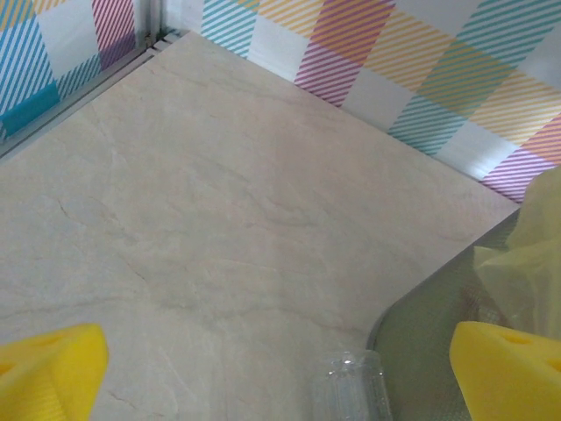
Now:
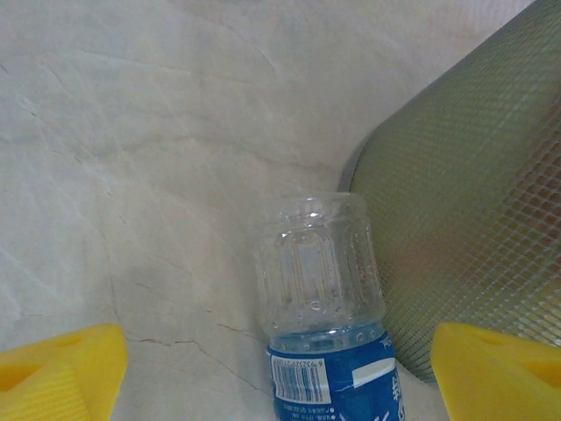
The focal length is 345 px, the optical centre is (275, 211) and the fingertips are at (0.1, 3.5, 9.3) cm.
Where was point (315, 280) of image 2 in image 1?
[348, 403]
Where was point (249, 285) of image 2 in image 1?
[306, 408]
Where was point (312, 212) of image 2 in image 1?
[347, 360]
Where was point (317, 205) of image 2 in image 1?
[350, 356]
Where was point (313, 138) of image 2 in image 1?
[349, 310]
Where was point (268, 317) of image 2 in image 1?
out of view
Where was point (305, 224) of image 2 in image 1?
[343, 367]
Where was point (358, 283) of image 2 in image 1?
[375, 409]
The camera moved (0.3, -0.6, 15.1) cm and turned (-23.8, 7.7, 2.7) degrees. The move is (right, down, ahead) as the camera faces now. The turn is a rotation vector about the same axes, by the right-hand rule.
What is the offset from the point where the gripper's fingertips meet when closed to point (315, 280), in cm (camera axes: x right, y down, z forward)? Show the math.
Same point in image 1: (348, 403)
Lens distortion: small
With the camera's turn undone = (348, 403) rotated by (23.8, -7.7, -2.7) degrees = (299, 239)
Parallax in y = 239 - 280 = -41 px
Pixels from centre = 239 - 211 = 28 px
Depth = (focal length * move down - pixels from centre * move ahead) / parallax = (345 * (-0.6) - 28 * 15.1) / (-41) = (-207 - 422.8) / (-41) = -629.8 / (-41) = 15.4 cm
Right of the camera = (x - centre x) * depth / focal length = (315 - 275) * 15.4 / 345 = 1.8 cm
Down from the camera = (y - centre y) * depth / focal length = (280 - 211) * 15.4 / 345 = 3.1 cm
From the fingertips = (right, down, depth) - fingertips = (1.8, 3.1, 15.4) - (0.1, 3.5, 9.3) = (1.7, -0.4, 6.1) cm
If I closed now, would that point be between the fingertips? no
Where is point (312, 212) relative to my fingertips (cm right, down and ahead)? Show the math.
Same point in image 1: (347, 360)
Lens distortion: small
With the camera's turn undone = (347, 360) rotated by (23.8, -7.7, -2.7) degrees = (298, 205)
Parallax in x = 298 - 312 = -14 px
Pixels from centre = 298 - 275 = 23 px
Depth = (focal length * move right - pixels from centre * move ahead) / parallax = (345 * 0.3 - 23 * 15.1) / (-14) = (103.5 - 347.3) / (-14) = -243.8 / (-14) = 17.4 cm
Right of the camera = (x - centre x) * depth / focal length = (312 - 275) * 17.4 / 345 = 1.9 cm
Down from the camera = (y - centre y) * depth / focal length = (212 - 211) * 17.4 / 345 = 0.1 cm
From the fingertips = (right, down, depth) - fingertips = (1.9, 0.1, 17.4) - (0.1, 3.5, 9.3) = (1.8, -3.4, 8.1) cm
If I closed now, would that point be between the fingertips? no
